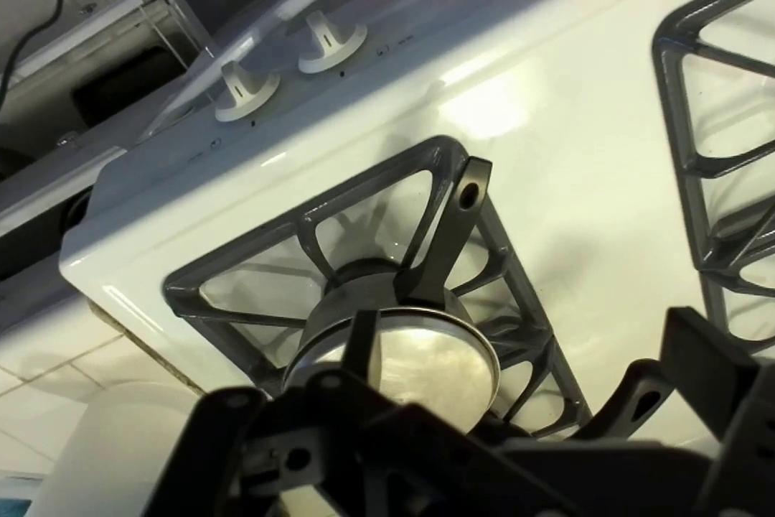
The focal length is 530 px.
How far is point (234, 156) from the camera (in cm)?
36.6
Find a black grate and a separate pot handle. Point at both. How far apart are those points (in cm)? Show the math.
Black grate: at (306, 215), depth ≈ 38.4 cm
Separate pot handle: at (623, 410), depth ≈ 36.1 cm
Difference across the image ≈ 26.0 cm
Depth difference = 38.4 − 36.1 = 2.3 cm
Distance = √(difference across the image² + depth difference²) = √(26.0² + 2.3²) = 26.1 cm
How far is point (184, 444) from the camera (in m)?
0.10
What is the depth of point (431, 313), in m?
0.35
